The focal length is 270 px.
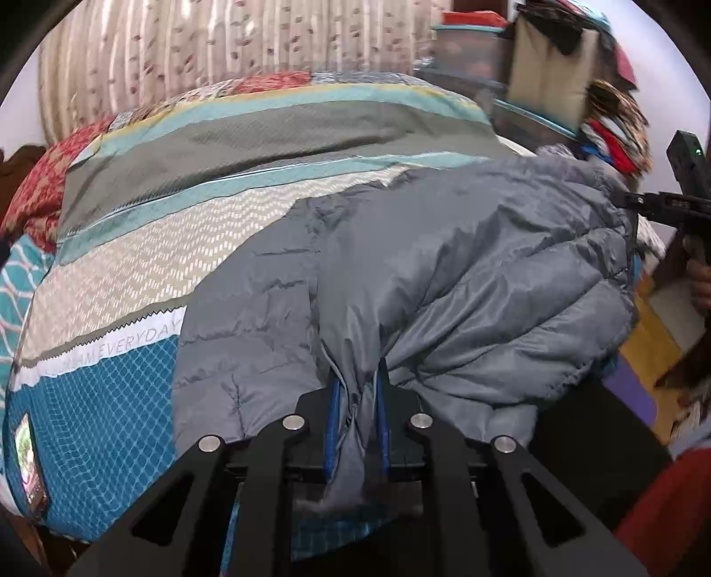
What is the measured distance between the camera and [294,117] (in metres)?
0.56

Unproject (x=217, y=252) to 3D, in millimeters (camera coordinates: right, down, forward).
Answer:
(-203, -72, 362)

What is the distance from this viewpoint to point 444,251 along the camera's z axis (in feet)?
0.52

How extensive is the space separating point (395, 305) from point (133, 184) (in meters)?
0.68

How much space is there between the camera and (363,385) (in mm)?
117

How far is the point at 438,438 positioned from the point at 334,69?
1.57 m

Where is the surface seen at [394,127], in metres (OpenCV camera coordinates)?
(0.108, -0.481, 0.641)

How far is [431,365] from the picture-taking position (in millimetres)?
155

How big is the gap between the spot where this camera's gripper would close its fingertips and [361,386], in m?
0.01

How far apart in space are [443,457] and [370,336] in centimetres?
7.1

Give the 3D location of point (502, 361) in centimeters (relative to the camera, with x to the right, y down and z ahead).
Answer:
(9.0, 3.7, 14.7)

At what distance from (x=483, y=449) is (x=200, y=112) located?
835 mm

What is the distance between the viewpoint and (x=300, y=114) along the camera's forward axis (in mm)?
559

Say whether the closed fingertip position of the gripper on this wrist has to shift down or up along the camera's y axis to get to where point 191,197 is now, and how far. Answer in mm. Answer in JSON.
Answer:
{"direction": "up", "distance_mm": 257}

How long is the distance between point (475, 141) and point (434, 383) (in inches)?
34.38

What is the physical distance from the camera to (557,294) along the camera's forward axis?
14.6 centimetres

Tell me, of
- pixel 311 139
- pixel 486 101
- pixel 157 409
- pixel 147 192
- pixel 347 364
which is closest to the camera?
pixel 347 364

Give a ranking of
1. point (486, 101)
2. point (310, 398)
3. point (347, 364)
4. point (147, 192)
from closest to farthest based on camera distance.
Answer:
1. point (310, 398)
2. point (347, 364)
3. point (147, 192)
4. point (486, 101)

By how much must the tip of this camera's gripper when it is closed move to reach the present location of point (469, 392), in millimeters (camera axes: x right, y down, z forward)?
(69, 20, 18)

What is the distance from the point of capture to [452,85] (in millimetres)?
937

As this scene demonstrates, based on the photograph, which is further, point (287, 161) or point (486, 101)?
point (486, 101)

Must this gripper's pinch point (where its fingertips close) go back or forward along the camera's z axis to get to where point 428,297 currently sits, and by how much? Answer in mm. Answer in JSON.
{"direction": "forward", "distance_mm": 25}

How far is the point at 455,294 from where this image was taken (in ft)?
0.52

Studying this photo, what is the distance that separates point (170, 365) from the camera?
0.23 meters

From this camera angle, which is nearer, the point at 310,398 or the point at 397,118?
the point at 310,398

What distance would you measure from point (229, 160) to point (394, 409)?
0.63 m
